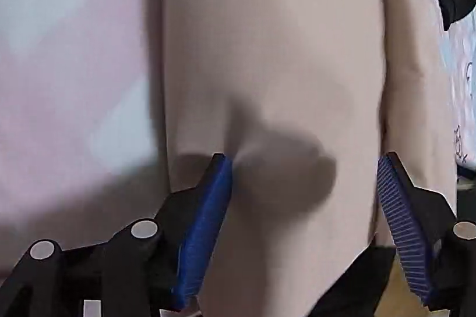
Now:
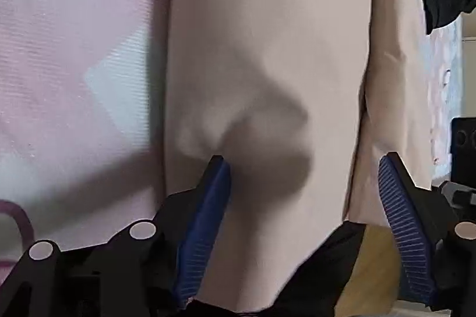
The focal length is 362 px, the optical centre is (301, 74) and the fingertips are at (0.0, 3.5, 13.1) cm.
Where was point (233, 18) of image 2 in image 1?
[228, 69]
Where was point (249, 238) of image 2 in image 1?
[265, 272]
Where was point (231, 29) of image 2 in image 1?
[227, 81]
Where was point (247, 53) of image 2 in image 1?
[248, 100]
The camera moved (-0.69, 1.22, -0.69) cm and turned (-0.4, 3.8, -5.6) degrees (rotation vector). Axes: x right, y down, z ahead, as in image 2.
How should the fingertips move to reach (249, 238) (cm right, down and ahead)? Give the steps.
Match in image 1: (265, 272)
Lens distortion: too large to triangulate
Depth by eye ≈ 12.8 cm
Right of the camera ≈ -2.0 cm
Down from the camera ≈ 6.3 cm
Offset = (right, down, depth) - fingertips = (-2.0, 6.3, 12.8) - (0.0, 3.5, 13.1) = (-2.0, 2.8, -0.3) cm
Between the fingers? no
